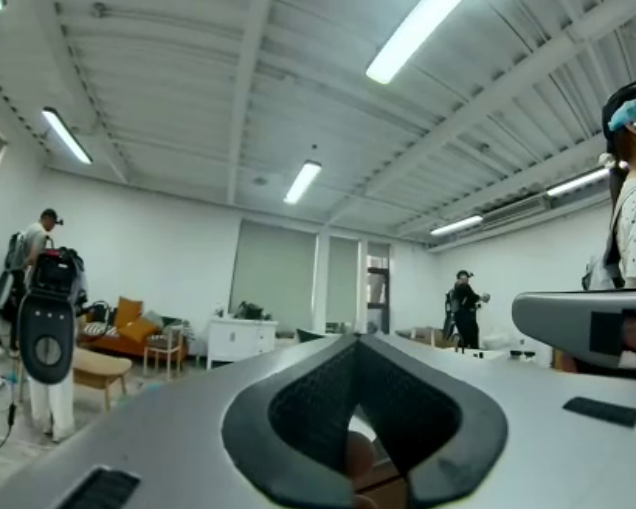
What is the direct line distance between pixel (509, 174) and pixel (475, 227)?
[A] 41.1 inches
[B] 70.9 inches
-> B
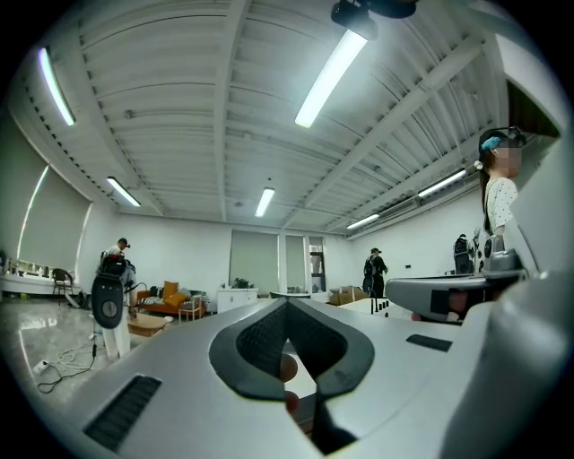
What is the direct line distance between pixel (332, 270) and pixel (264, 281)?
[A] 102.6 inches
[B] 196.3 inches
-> A
